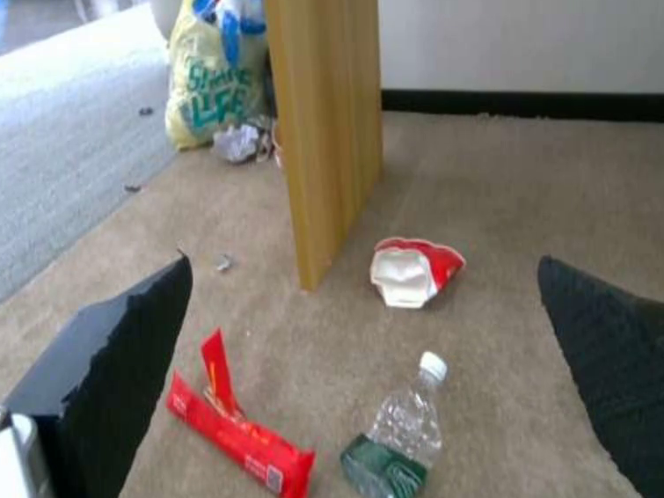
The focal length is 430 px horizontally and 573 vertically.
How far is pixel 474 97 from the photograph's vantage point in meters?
1.117

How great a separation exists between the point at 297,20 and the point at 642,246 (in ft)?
1.965

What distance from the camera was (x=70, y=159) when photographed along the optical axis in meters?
1.290

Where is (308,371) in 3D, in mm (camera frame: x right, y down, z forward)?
(-33, 128, 585)

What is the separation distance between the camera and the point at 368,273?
2.370ft

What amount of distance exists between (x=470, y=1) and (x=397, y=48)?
202mm

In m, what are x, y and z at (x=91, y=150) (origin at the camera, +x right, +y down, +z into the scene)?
(-0.748, -0.230, 1.327)

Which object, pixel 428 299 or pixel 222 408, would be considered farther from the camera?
pixel 428 299

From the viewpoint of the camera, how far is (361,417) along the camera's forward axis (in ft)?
1.716

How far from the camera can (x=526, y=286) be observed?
64.7cm

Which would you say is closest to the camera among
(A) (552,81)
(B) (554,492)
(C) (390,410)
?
(B) (554,492)

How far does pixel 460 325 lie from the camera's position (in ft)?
1.998

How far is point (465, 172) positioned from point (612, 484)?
0.584 meters

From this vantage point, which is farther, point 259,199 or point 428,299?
point 259,199

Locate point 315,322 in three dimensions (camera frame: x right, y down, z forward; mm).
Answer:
(-26, 86, 655)

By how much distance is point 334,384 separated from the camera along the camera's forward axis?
0.564 m

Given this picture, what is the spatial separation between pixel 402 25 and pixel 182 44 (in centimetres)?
59.0

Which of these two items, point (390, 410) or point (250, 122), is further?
point (250, 122)

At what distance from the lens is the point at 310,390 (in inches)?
22.14

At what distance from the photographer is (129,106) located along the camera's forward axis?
160.6 centimetres

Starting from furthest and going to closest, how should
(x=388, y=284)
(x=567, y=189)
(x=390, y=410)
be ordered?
(x=567, y=189) → (x=388, y=284) → (x=390, y=410)

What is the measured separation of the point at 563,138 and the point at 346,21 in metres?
0.568

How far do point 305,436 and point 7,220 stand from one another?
38.33 inches
